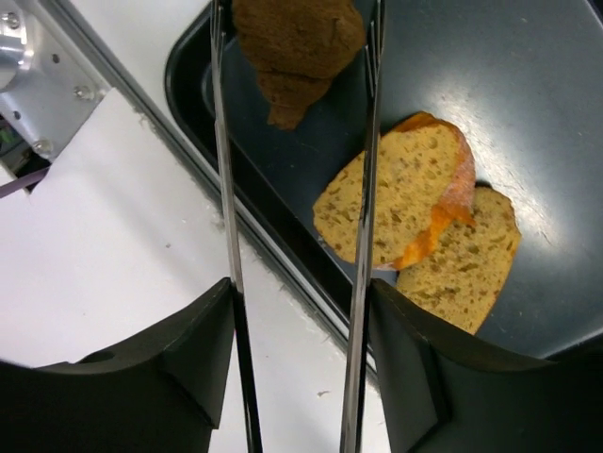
Prompt: To set a sponge in the opposite half of the image from the part of the tray seen at (510, 70), should the robot put it in the left or right half?
Response: left

Prompt: Nudging the tray seen at (510, 70) so it sits nearer the image's vertical centre line means moving it which way, right or left?
Response: left

